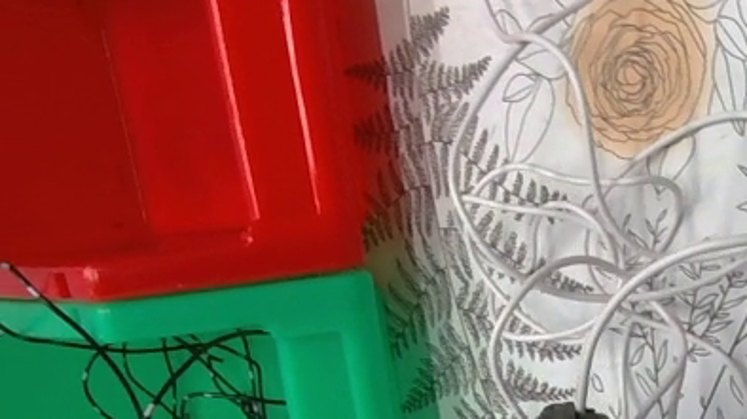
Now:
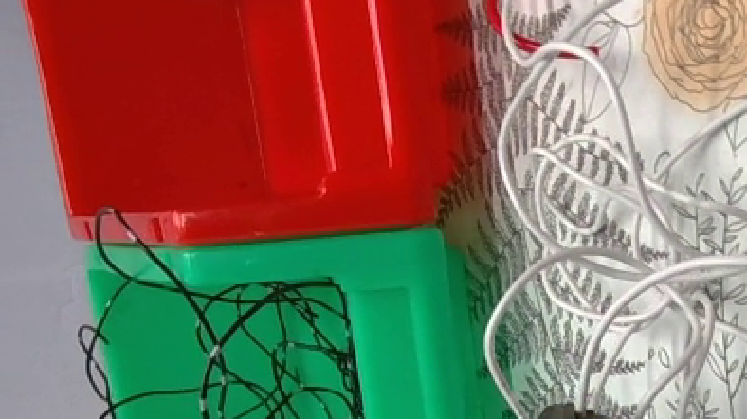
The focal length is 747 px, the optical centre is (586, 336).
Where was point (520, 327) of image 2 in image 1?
[447, 360]
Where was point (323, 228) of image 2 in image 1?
[250, 277]
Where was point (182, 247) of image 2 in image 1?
[95, 302]
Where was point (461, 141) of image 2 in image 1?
[377, 182]
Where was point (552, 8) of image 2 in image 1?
[472, 59]
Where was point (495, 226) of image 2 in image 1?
[417, 264]
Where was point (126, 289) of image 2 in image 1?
[0, 345]
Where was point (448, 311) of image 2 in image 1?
[380, 351]
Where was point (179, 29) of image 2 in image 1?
[39, 62]
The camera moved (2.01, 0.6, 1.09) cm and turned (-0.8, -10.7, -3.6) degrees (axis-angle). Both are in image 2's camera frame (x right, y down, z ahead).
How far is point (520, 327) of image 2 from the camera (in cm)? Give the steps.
Match in image 1: (447, 360)
Lens distortion: small
Corrected for the turn = (447, 360) rotated by (0.8, 10.7, 3.6) degrees = (587, 345)
Parallax in x = 587 − 520 = 67 px
Pixels from centre = 587 − 586 = 1 px
Depth = (focal length × move right − pixels from centre × move ahead) / parallax = (747 × 2.01 − 1 × 1.09) / 67 = (1501.47 − 1.09) / 67 = 1500.38 / 67 = 22.4 cm
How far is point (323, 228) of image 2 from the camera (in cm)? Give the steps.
Match in image 1: (250, 277)
Lens distortion: small
Corrected for the turn = (250, 277) rotated by (0.8, 10.7, 3.6) degrees = (410, 255)
Parallax in x = 410 − 323 = 87 px
Pixels from centre = 410 − 586 = -176 px
Depth = (focal length × move right − pixels from centre × move ahead) / parallax = (747 × 2.01 − (-176) × 1.09) / 87 = (1501.47 − (-191.84)) / 87 = 1693.31 / 87 = 19.5 cm
